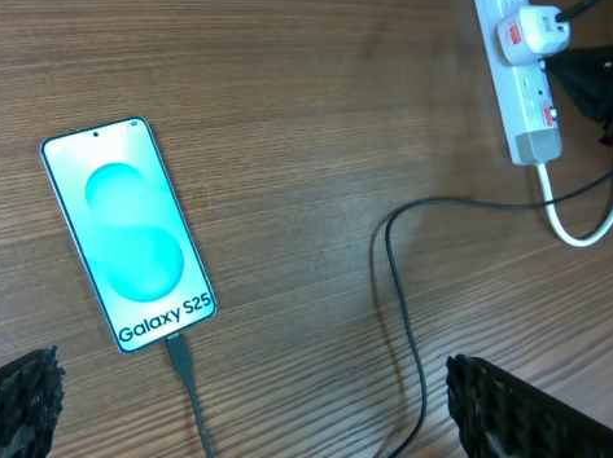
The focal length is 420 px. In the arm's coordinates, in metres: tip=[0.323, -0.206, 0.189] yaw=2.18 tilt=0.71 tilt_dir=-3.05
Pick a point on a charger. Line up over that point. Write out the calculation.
Charger: pixel (532, 36)
Spot straight below the gripper: (146, 316)
Offset right in the picture ≈ 0.333 m
Offset up in the picture ≈ 0.254 m
Picture right, in the arm's axes = (cos(yaw), sin(yaw)) = (cos(2.18), sin(2.18)) = (-0.572, 0.820)
Picture up, in the arm's axes = (-sin(yaw), cos(yaw)) = (-0.820, -0.572)
Move = offset right × picture right + offset up × picture up = 0.333 × (-0.572, 0.820) + 0.254 × (-0.820, -0.572) = (-0.399, 0.128) m
New position = tip + move = (0.323, -0.206) + (-0.399, 0.128) = (-0.076, -0.078) m
Distance to move = √((-0.399)² + 0.128²) = 0.419 m
Already lined up (within 0.02 m)? 0.419 ≥ 0.02, so no
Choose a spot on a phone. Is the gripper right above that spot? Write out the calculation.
Phone: pixel (103, 161)
Spot straight below the gripper: (146, 316)
Offset right in the picture ≈ -0.031 m
Offset up in the picture ≈ 0.100 m
Picture right, in the arm's axes = (cos(yaw), sin(yaw)) = (cos(2.18), sin(2.18)) = (-0.572, 0.820)
Picture up, in the arm's axes = (-sin(yaw), cos(yaw)) = (-0.820, -0.572)
Move = offset right × picture right + offset up × picture up = -0.031 × (-0.572, 0.820) + 0.100 × (-0.820, -0.572) = (-0.064, -0.083) m
New position = tip + move = (0.323, -0.206) + (-0.064, -0.083) = (0.259, -0.289) m
Distance to move = √((-0.064)² + (-0.083)²) = 0.105 m
Lined up (within 0.02 m)? 0.105 ≥ 0.02, so no
